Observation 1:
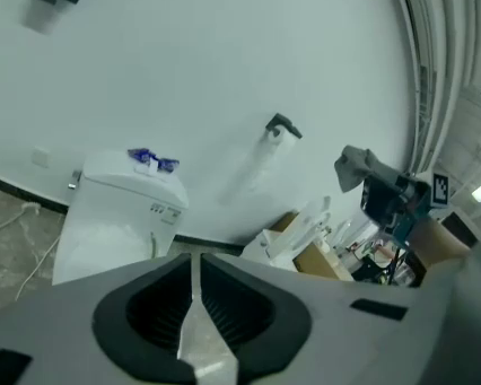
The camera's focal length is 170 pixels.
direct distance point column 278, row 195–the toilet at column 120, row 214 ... 113 centimeters
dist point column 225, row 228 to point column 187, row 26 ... 132 centimeters
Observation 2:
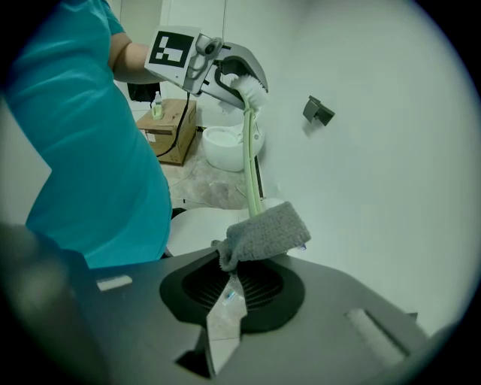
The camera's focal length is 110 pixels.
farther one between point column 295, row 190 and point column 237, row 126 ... point column 237, row 126
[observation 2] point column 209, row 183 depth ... 131 centimeters
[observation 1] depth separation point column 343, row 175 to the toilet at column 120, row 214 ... 16 centimeters
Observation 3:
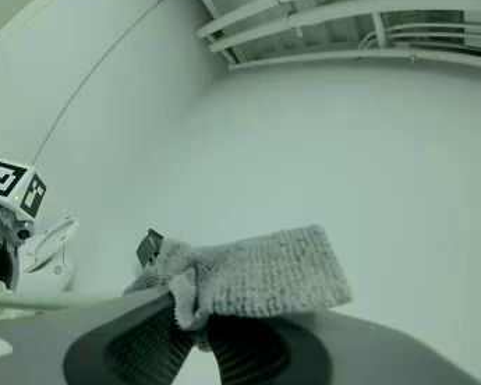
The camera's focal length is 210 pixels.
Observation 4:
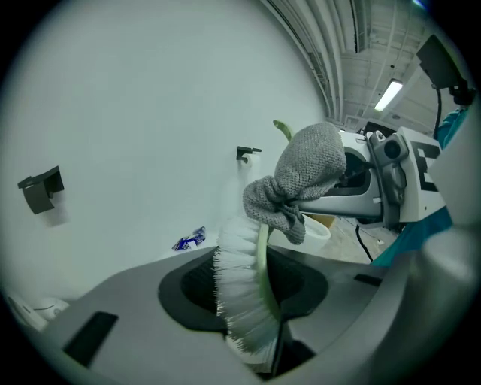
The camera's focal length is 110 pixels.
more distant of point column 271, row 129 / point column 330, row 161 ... point column 271, row 129
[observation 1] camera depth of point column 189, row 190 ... 95 centimeters
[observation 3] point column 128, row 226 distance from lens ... 118 centimeters
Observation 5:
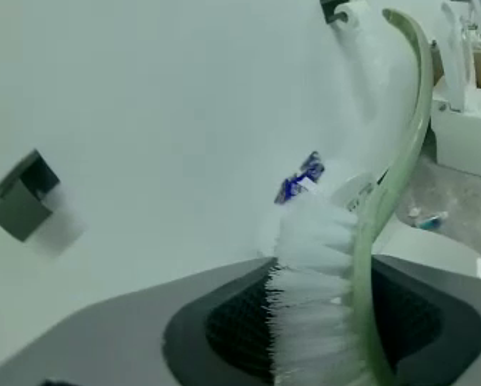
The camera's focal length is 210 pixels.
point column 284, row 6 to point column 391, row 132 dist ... 95 centimeters
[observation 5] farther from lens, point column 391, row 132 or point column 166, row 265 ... point column 391, row 132
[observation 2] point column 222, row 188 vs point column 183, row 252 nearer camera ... point column 183, row 252
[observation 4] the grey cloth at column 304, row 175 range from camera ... 7 centimeters
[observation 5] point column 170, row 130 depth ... 60 centimeters
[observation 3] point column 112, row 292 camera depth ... 91 centimeters
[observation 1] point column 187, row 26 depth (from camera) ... 42 centimeters
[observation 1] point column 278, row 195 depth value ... 138 centimeters
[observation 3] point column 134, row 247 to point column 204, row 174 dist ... 56 centimeters
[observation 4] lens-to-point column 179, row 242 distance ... 48 centimeters
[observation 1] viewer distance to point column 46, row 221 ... 54 centimeters
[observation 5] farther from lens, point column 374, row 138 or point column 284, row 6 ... point column 374, row 138
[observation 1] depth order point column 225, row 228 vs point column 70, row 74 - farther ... point column 225, row 228
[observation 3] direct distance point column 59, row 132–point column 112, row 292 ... 125 centimeters
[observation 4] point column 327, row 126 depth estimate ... 7 centimeters
